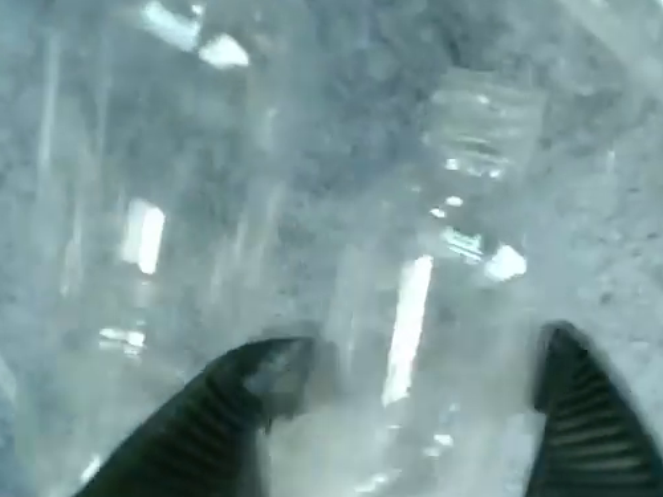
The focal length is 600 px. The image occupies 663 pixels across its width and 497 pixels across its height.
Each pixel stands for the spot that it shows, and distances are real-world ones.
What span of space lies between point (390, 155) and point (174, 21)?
44 mm

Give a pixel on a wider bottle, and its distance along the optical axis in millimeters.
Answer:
[170, 130], 114 millimeters

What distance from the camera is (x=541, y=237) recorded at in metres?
0.112

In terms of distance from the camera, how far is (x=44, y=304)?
0.453 feet

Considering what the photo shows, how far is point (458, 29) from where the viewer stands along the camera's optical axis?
9.6cm

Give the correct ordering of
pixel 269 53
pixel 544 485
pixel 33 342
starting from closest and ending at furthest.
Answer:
pixel 544 485 → pixel 269 53 → pixel 33 342

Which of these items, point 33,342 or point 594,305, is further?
point 33,342

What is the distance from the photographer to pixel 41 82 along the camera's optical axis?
113 mm

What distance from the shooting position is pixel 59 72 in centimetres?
11.2

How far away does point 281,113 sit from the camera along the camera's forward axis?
10.8 cm

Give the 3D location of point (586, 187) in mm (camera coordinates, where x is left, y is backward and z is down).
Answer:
(-47, -106, -11)

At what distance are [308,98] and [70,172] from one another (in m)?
0.051

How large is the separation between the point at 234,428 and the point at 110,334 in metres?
0.047

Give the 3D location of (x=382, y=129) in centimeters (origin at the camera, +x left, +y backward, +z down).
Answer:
(-0.9, -10.7, -2.2)

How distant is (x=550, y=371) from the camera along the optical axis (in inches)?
4.12

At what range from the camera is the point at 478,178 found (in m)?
0.106

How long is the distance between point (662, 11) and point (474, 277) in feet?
0.177

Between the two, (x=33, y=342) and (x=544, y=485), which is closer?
(x=544, y=485)
